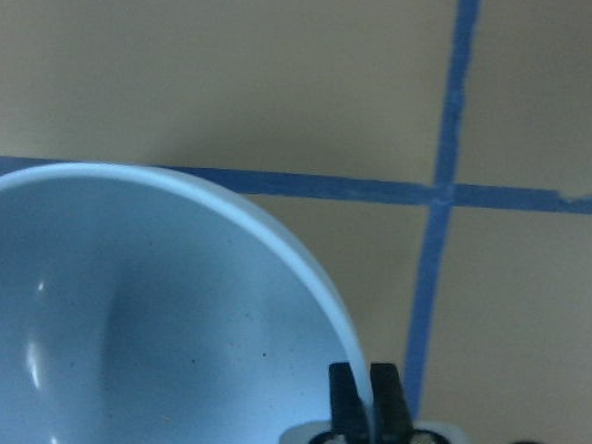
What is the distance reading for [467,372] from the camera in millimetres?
265

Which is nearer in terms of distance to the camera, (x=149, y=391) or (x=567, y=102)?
(x=149, y=391)

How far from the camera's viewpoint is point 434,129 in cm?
23.9

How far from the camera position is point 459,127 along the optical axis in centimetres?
24.0

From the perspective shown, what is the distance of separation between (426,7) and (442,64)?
0.95 inches

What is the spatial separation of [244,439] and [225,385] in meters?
0.020

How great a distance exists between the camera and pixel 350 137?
236 mm

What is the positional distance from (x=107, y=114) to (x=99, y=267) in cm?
6.5

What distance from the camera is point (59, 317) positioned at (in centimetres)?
20.1

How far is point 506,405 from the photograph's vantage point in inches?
10.66

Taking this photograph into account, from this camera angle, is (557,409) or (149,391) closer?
(149,391)

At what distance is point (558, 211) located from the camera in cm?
25.2

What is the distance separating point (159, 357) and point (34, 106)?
10.9cm

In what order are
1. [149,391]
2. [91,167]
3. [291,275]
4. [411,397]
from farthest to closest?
[411,397]
[149,391]
[291,275]
[91,167]

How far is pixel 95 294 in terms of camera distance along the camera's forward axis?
0.665 ft

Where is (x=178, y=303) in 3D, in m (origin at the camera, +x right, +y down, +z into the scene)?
(-0.042, 0.029, 0.205)

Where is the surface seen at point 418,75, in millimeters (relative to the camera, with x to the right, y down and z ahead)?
(52, -62, 233)

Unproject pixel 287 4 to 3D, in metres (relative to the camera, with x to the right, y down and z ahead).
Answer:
(-0.003, -0.088, 0.222)

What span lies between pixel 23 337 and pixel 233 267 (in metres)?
0.075

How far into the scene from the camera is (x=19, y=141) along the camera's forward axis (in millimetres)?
225

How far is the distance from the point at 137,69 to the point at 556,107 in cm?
17.9

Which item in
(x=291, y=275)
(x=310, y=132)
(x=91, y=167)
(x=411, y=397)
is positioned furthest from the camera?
(x=411, y=397)

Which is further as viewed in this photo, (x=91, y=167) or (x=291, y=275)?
(x=291, y=275)
